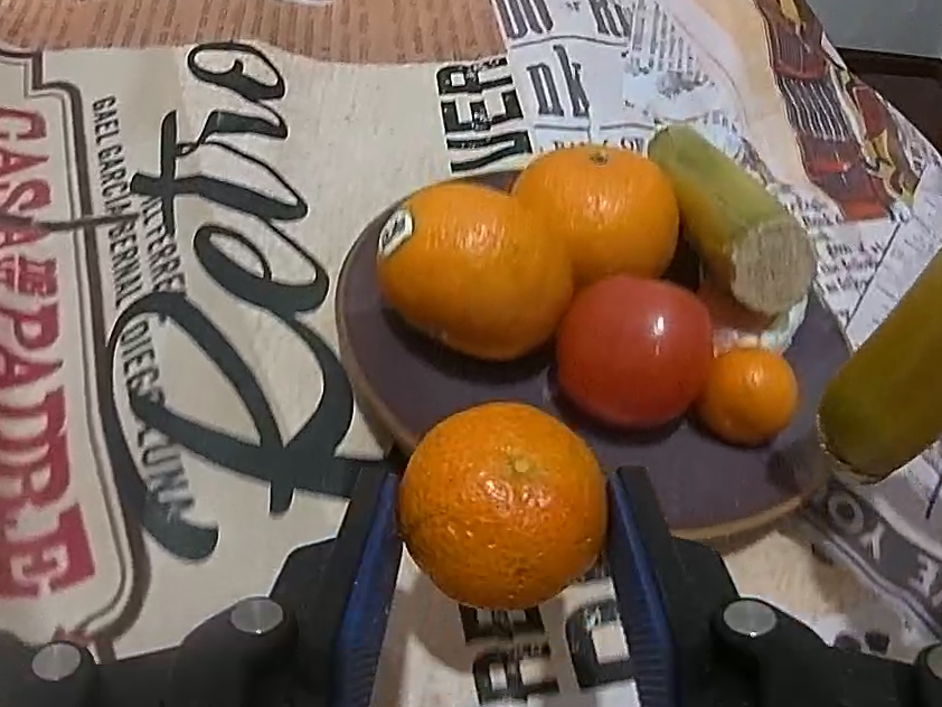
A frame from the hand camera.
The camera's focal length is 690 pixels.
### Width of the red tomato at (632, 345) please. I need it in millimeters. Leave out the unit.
48

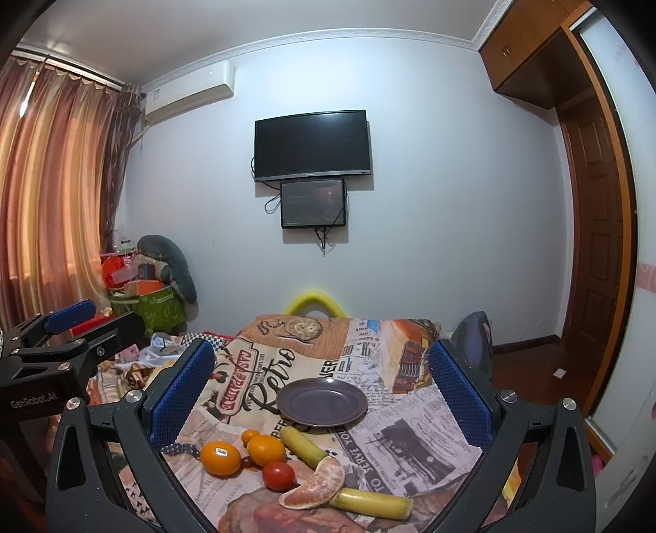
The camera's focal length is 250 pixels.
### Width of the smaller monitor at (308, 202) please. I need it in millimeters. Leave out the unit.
389

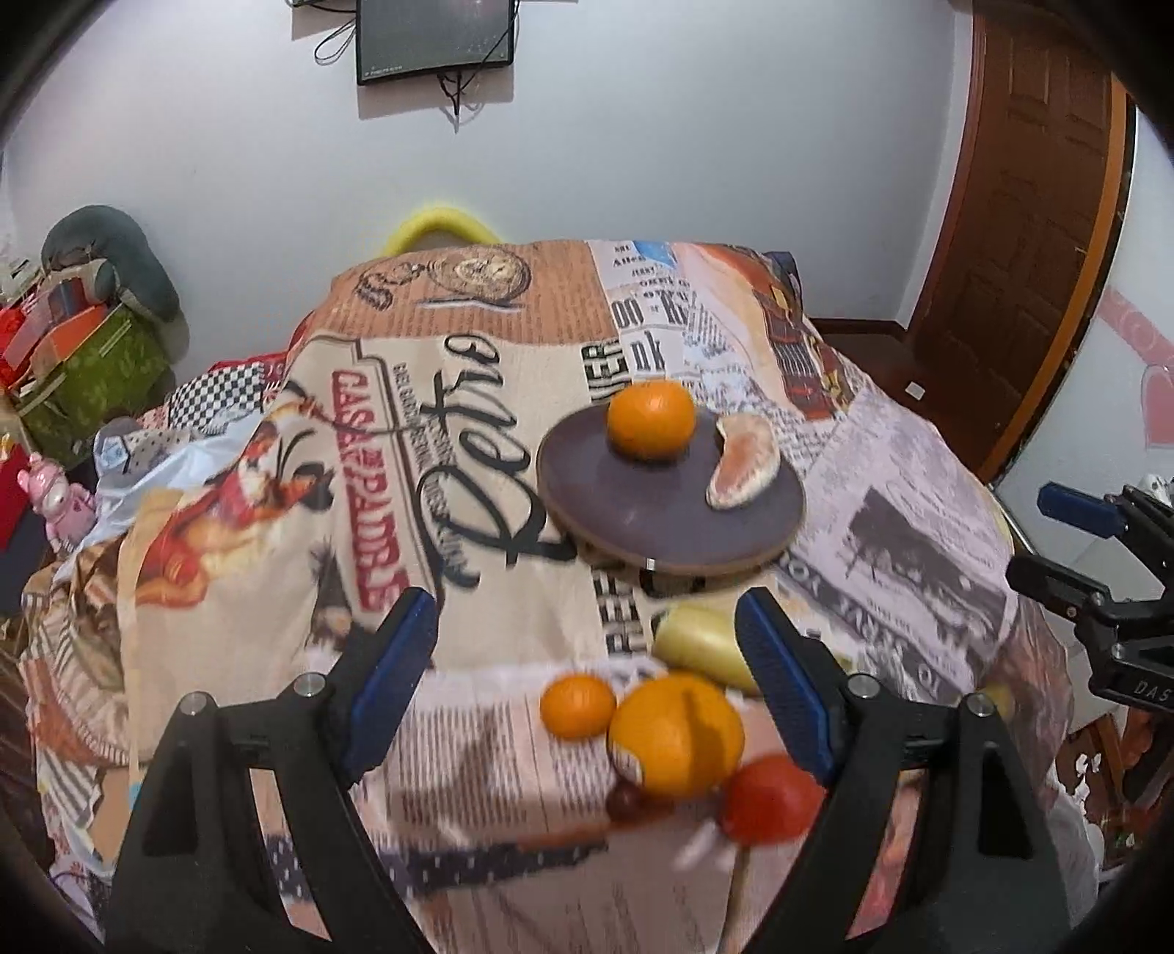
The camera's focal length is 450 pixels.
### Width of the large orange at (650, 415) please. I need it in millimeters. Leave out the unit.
64

